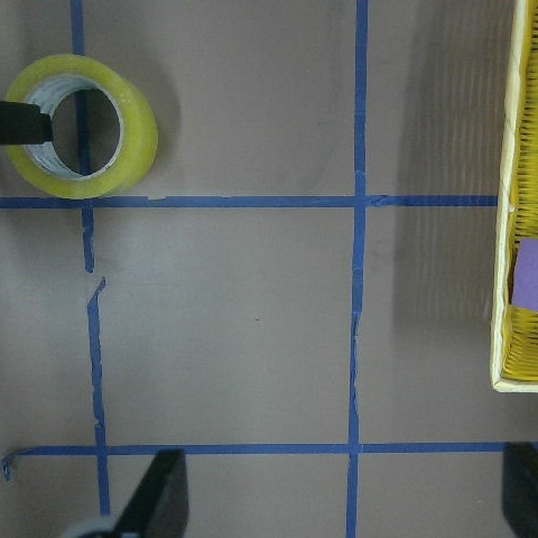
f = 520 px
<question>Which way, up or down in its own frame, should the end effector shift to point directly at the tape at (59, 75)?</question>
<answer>It's up.</answer>
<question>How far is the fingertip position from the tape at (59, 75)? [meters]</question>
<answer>I'd put it at 0.375 m.</answer>
